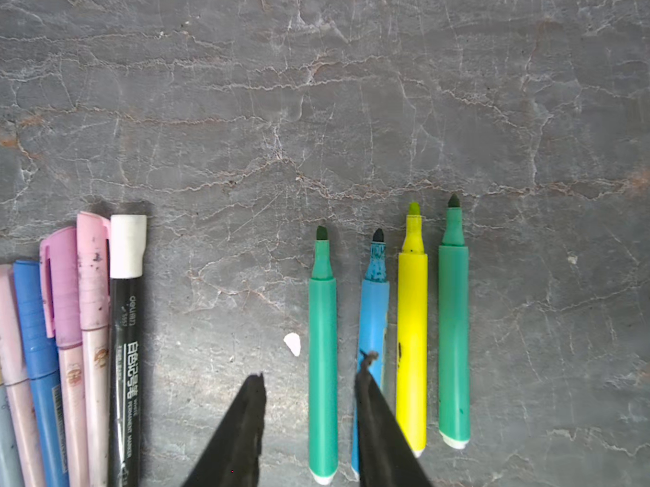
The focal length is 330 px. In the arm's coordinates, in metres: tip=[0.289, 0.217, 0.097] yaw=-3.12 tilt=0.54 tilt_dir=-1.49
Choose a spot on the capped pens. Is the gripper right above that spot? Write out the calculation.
Capped pens: pixel (40, 331)
Where the gripper would land: (308, 324)
Gap right in the picture: about -0.139 m
Gap up in the picture: about -0.003 m
Picture right, in the arm's axes = (cos(yaw), sin(yaw)) = (cos(-3.12), sin(-3.12)) = (-1.000, -0.022)
Picture up, in the arm's axes = (-sin(yaw), cos(yaw)) = (0.022, -1.000)
Move = gap right * picture right + gap up * picture up = -0.139 * (-1.000, -0.022) + (-0.003) * (0.022, -1.000) = (0.139, 0.006) m
Goal = tip + move = (0.289, 0.217) + (0.139, 0.006) = (0.428, 0.223) m
Distance to move = sqrt(0.139^2 + 0.006^2) = 0.139 m
Lined up (within 0.02 m)? 0.139 >= 0.02, so no
